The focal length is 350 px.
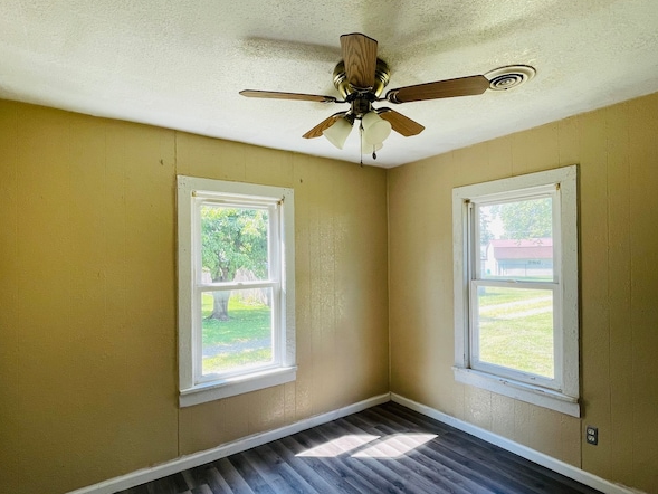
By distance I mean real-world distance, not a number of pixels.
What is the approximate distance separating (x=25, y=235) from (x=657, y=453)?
3891 mm

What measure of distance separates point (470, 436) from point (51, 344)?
123 inches

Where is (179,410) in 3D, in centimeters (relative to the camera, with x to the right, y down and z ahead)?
(-107, 118, 252)

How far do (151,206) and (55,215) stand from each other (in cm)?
54

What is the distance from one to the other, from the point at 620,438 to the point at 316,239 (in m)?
2.52

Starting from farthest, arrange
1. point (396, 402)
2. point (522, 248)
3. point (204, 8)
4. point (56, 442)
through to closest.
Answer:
1. point (396, 402)
2. point (522, 248)
3. point (56, 442)
4. point (204, 8)

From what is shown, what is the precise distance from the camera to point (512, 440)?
8.81 feet

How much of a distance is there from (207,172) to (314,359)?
6.05 feet

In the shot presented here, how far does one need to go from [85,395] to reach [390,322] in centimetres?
266

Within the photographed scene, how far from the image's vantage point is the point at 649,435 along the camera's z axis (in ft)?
6.78

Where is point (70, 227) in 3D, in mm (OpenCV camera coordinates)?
(-1603, -120, 2195)

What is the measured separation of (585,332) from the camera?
7.61 ft

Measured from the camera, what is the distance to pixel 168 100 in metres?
2.07

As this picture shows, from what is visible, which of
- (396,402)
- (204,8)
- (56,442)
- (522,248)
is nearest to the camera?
(204,8)

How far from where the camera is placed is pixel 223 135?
8.83ft

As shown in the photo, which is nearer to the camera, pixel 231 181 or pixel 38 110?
pixel 38 110

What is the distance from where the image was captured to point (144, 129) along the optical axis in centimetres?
245

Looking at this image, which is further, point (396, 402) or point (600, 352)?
point (396, 402)

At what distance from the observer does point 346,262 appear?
3.44 metres

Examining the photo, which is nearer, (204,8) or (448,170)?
(204,8)

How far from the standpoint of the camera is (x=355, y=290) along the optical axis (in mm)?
3498

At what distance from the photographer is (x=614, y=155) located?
7.28 feet

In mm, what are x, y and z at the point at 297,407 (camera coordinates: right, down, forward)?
(-276, 1409, 3082)
